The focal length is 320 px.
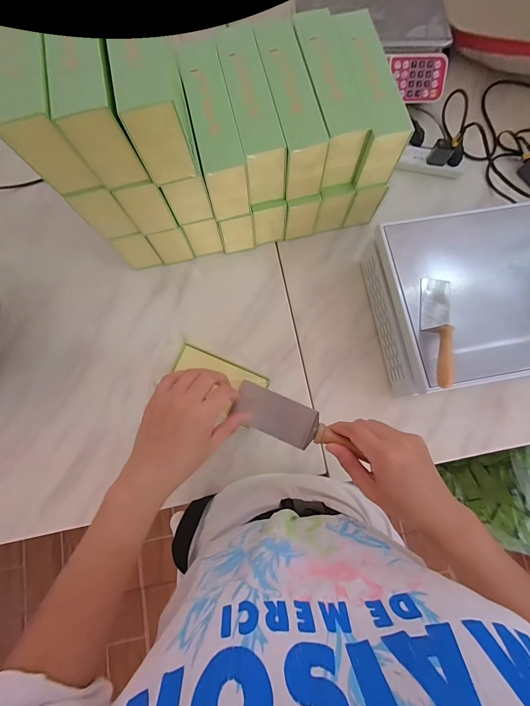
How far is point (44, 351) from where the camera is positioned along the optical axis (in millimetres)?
673

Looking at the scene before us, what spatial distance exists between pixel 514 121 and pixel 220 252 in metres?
0.825

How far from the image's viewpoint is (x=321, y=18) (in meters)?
0.544

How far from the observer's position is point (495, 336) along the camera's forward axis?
0.536m

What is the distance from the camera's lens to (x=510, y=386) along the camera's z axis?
0.669m

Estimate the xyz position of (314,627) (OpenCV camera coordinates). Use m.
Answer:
(0.032, 0.175, 0.204)

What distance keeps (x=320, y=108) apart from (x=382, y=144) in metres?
0.115

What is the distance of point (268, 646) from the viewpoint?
19.0 cm

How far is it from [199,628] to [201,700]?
0.130 feet

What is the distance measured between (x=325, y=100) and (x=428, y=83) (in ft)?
1.377

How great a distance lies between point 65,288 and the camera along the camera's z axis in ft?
2.298

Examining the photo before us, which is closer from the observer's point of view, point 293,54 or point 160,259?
point 293,54

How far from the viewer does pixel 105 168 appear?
43.9 centimetres

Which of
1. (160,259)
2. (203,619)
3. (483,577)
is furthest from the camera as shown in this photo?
(160,259)

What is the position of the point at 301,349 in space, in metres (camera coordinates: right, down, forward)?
(0.077, -0.007, 0.679)

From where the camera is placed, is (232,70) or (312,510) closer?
(312,510)

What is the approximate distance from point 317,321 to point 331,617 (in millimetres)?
537

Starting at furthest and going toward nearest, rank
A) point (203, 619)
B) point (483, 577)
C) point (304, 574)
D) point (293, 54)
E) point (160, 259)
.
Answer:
point (160, 259), point (293, 54), point (483, 577), point (304, 574), point (203, 619)

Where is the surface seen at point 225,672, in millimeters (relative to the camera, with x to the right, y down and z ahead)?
(-22, 179, 179)

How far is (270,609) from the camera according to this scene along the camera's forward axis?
0.212 metres

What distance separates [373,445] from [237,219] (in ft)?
1.587

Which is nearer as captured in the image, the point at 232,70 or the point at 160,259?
the point at 232,70

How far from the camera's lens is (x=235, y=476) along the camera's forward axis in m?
0.625
